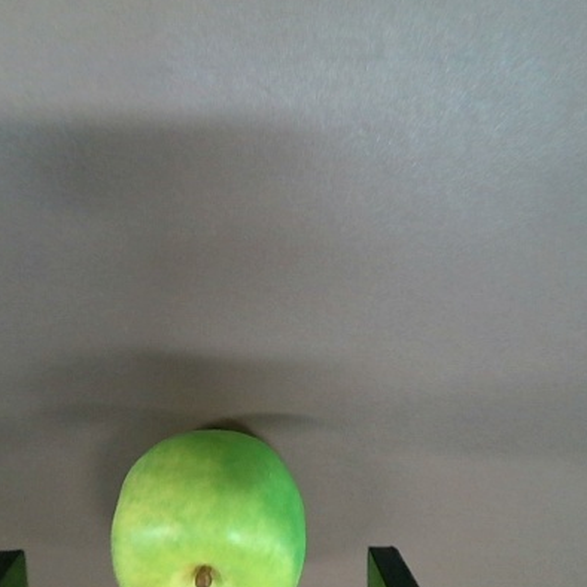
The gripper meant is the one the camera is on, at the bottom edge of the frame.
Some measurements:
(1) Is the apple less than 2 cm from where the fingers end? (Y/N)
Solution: N
